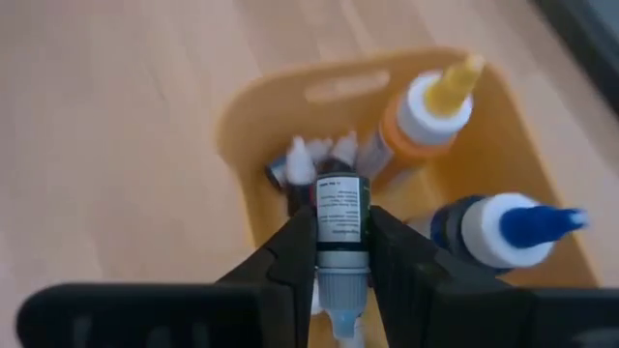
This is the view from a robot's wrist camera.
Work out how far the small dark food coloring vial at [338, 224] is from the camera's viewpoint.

3.7 inches

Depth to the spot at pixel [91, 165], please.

8.3 inches

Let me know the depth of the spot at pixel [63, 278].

7.5 inches

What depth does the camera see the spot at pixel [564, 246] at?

5.4 inches

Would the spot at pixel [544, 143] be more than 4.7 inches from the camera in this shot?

yes

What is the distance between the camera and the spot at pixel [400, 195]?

8.4 inches

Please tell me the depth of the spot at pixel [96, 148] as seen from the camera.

8.4 inches

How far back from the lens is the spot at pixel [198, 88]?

9.1 inches

